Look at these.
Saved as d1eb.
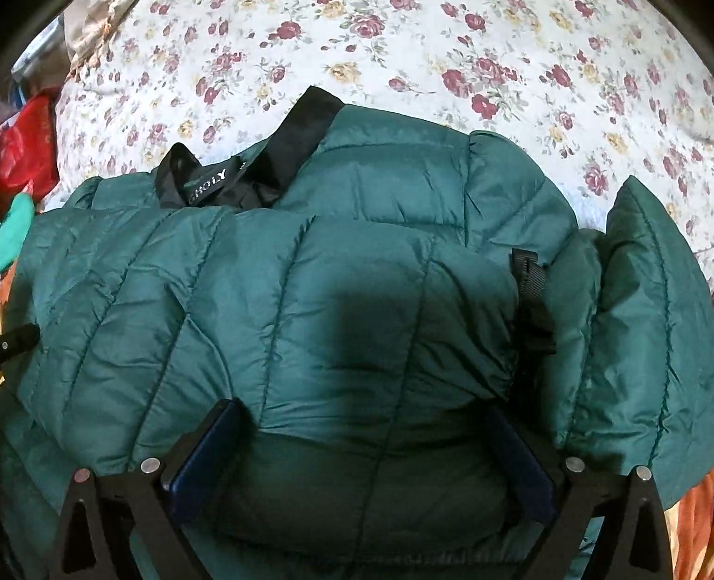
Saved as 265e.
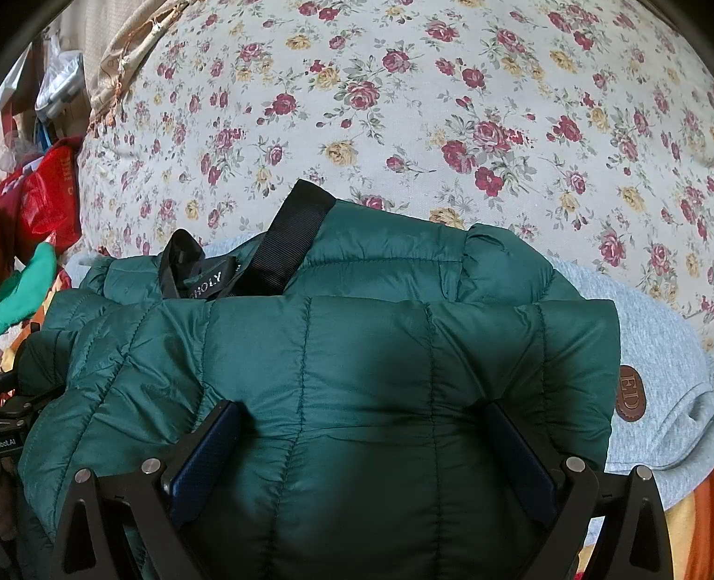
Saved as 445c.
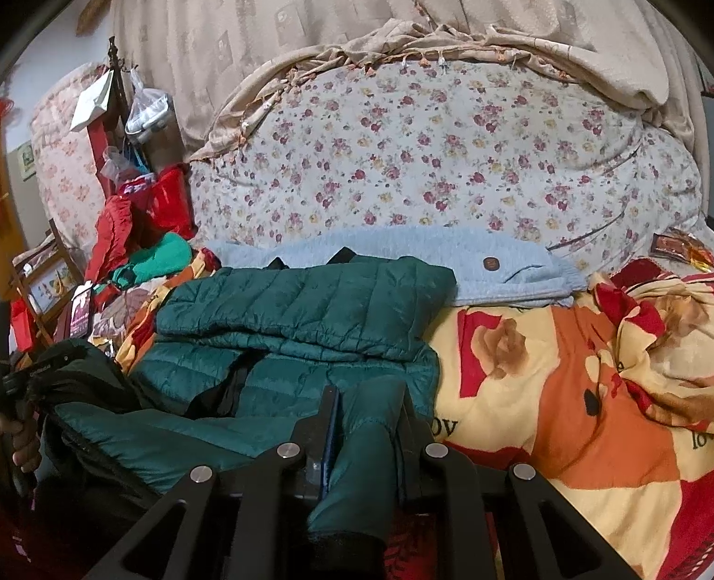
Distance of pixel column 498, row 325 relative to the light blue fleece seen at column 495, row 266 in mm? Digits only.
132
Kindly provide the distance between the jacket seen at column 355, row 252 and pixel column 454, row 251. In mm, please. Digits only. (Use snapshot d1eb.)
40
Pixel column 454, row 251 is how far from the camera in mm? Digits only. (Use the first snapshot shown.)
111
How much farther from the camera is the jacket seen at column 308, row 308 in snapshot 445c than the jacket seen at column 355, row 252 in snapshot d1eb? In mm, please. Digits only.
216
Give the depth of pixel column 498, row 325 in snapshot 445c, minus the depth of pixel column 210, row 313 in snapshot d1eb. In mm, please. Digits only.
242
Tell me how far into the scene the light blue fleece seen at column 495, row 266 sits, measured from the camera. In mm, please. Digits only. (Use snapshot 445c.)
443
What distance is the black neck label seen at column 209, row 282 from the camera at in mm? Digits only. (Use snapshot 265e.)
191
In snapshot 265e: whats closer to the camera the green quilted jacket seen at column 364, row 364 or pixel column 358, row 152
green quilted jacket seen at column 364, row 364
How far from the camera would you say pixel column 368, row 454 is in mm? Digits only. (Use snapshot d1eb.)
88
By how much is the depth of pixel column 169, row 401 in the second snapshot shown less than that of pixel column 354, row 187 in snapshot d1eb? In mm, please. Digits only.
43
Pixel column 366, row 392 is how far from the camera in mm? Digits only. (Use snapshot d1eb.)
95
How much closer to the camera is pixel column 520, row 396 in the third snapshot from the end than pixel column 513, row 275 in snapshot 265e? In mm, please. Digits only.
35
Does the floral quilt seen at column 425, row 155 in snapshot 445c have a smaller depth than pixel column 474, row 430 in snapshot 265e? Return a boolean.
False
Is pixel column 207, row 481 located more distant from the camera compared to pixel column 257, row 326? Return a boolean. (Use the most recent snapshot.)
False
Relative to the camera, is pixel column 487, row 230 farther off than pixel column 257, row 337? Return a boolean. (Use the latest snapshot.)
True
